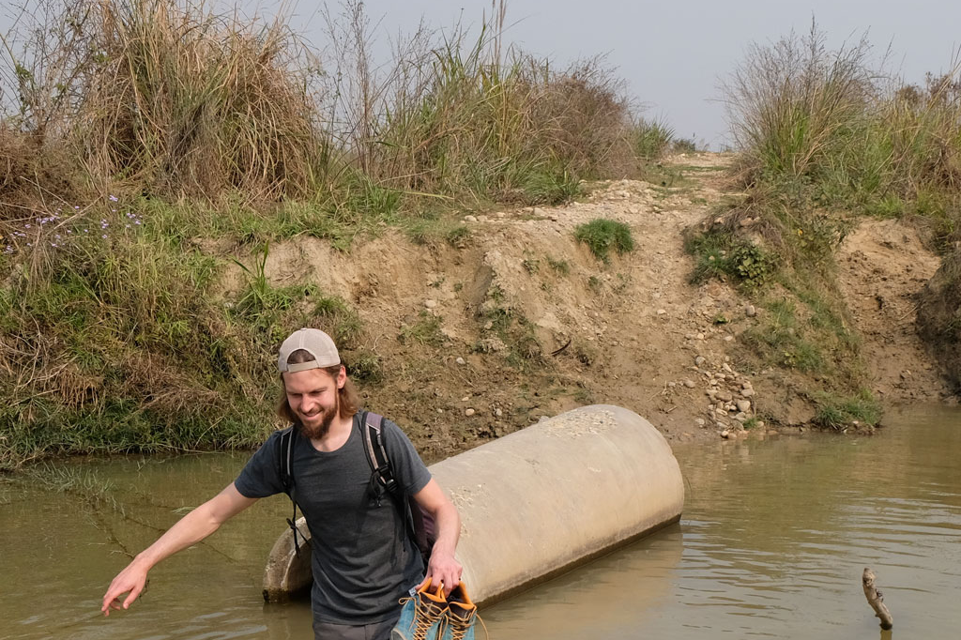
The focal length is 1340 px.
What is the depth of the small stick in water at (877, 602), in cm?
569.9
